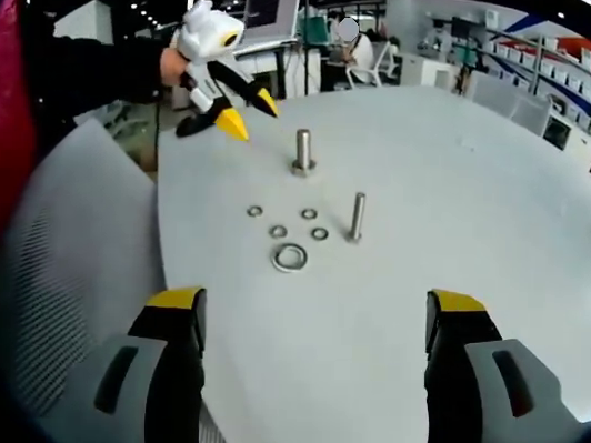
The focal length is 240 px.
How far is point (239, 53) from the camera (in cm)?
55.7
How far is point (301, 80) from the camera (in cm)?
197.6
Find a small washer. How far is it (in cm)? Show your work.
Position in the image: (290, 247)
Edge pixels: (271, 258), (307, 258)
Size in pixels = 307 - 271 = 36 px
Actual size ≈ 3.6 cm
Depth = focal length × actual size / size in pixels = 240 × 3.6 / 36 = 24.0 cm
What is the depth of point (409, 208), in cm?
28.3
